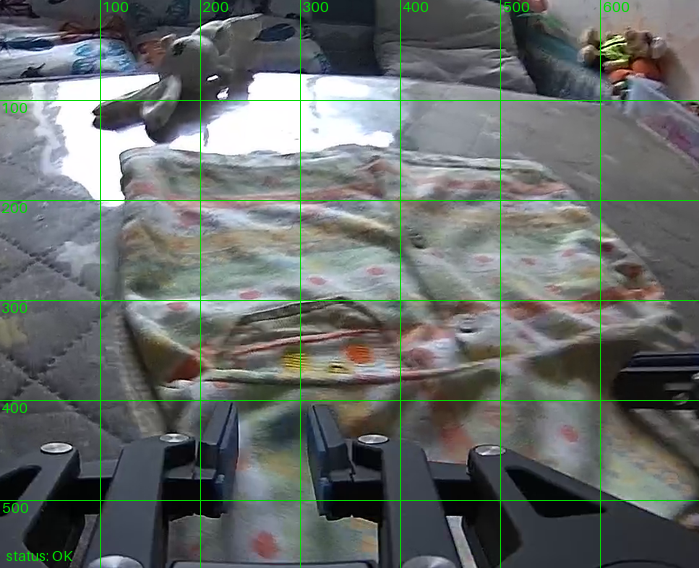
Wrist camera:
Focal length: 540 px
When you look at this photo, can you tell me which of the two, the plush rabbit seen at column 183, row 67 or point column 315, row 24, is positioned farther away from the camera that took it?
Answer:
point column 315, row 24
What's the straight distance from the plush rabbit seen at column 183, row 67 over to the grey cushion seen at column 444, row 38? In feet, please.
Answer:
5.3
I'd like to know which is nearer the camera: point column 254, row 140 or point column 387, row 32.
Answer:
point column 254, row 140
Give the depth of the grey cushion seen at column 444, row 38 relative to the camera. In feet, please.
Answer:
5.9
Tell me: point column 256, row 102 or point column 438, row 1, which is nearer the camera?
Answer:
point column 256, row 102
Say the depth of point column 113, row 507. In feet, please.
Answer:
0.2
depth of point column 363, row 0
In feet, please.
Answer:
5.6
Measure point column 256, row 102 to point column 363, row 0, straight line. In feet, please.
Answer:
5.0
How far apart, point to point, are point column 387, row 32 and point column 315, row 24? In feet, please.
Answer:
0.9
